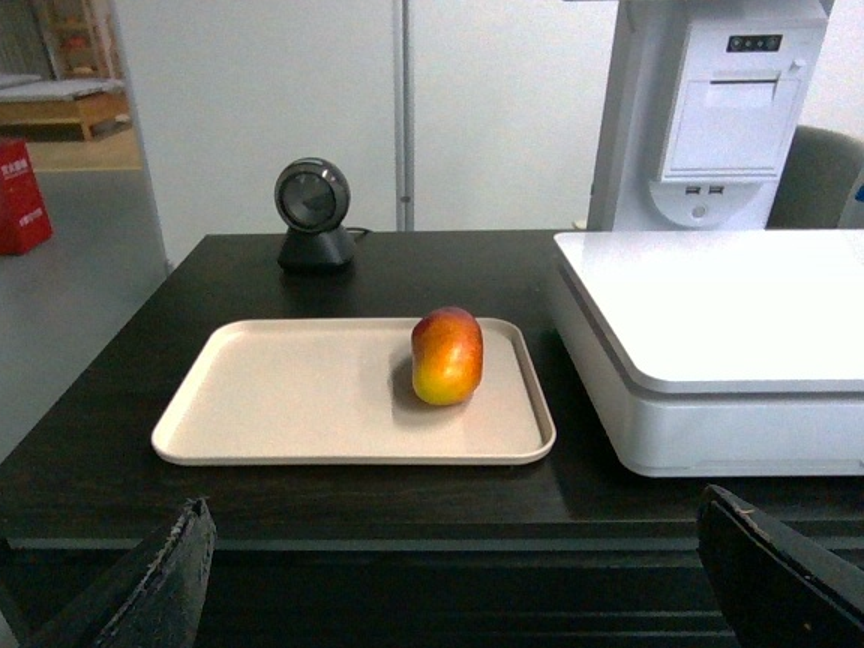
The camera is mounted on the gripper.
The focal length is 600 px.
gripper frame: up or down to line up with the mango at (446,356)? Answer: down
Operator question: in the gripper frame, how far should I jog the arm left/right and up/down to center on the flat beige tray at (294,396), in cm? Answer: 9.5 centimetres left, then 20.8 centimetres down
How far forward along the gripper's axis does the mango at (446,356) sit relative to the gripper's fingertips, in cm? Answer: 33.8 centimetres
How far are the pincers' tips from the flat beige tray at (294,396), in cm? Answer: 42.2 centimetres
